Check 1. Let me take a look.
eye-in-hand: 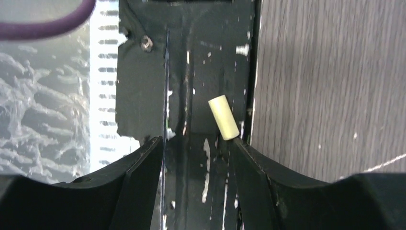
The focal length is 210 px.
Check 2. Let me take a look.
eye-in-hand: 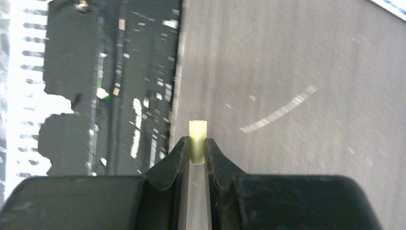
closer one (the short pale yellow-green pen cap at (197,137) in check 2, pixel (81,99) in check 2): the short pale yellow-green pen cap at (197,137) in check 2
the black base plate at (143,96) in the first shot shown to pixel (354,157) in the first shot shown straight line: 0.16 metres
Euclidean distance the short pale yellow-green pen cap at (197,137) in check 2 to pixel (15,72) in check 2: 0.15 metres
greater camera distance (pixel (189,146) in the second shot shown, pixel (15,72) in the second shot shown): pixel (15,72) in the second shot shown
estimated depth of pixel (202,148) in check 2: 0.12 metres
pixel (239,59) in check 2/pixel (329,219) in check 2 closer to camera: pixel (329,219) in check 2
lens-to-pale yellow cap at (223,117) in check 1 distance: 0.15 metres
